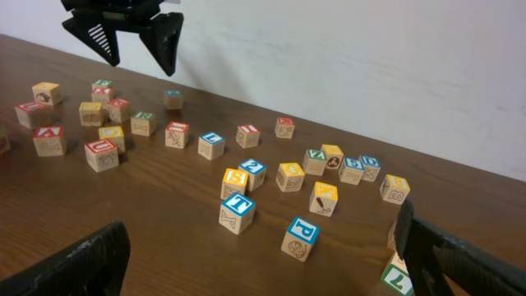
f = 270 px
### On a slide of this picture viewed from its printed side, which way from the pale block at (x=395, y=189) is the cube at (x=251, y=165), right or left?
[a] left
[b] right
a

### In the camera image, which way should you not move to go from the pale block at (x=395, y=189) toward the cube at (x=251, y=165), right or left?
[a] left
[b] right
b

